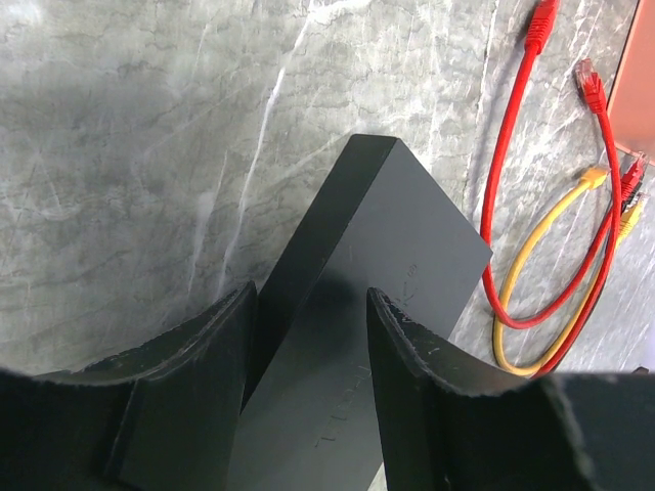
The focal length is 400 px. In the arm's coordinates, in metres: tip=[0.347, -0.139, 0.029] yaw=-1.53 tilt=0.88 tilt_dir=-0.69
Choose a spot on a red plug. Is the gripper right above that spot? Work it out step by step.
Red plug: at (542, 23)
Where the gripper would land: (310, 295)
Offset right in the image ≈ 0.150 m
Offset up in the image ≈ 0.117 m
Image right, in the arm's axes = (cos(yaw), sin(yaw)) = (cos(-1.53), sin(-1.53)) = (0.041, -0.999)
Image up, in the arm's axes = (-sin(yaw), cos(yaw)) = (0.999, 0.041)
Move = offset right × image right + offset up × image up = 0.150 × (0.041, -0.999) + 0.117 × (0.999, 0.041) = (0.123, -0.145) m
New position = tip + move = (0.347, -0.139) + (0.123, -0.145) = (0.470, -0.284) m
Distance to move = √(0.123² + (-0.145)²) = 0.190 m
Lined up (within 0.02 m)? 0.190 ≥ 0.02, so no
